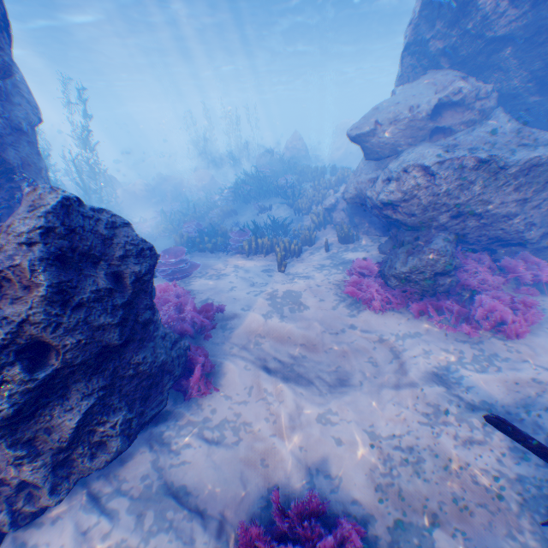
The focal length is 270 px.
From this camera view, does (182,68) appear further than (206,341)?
Yes

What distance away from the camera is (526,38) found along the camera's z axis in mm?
7172

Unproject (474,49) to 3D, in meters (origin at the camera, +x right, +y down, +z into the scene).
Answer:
(5.81, -6.50, 7.93)

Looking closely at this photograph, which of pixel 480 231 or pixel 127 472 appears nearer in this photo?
pixel 127 472

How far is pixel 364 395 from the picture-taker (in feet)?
17.5

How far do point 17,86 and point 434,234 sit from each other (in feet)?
35.1

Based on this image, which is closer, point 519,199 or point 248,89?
point 519,199

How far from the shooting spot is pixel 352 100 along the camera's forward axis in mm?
75688

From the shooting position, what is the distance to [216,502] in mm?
3975

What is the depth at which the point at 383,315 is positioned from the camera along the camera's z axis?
703 cm

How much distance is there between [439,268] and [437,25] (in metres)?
7.30

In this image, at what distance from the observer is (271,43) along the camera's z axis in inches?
1065

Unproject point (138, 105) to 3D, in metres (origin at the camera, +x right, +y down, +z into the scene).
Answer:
(-27.77, -34.43, 56.06)

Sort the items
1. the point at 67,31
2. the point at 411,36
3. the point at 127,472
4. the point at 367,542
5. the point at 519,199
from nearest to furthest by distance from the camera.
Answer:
the point at 367,542 < the point at 127,472 < the point at 519,199 < the point at 411,36 < the point at 67,31

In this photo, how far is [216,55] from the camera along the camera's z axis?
1151 inches

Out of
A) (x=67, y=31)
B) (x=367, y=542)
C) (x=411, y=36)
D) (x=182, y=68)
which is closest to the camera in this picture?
(x=367, y=542)

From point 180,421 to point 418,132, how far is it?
1010cm

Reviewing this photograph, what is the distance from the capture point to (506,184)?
661 cm

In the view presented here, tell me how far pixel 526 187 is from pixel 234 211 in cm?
1196

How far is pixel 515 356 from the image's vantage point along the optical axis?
5.70m

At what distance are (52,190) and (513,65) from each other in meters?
11.6

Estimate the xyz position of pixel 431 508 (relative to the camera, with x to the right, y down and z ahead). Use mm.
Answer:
(2149, 3203, 3748)

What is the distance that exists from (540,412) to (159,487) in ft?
21.0
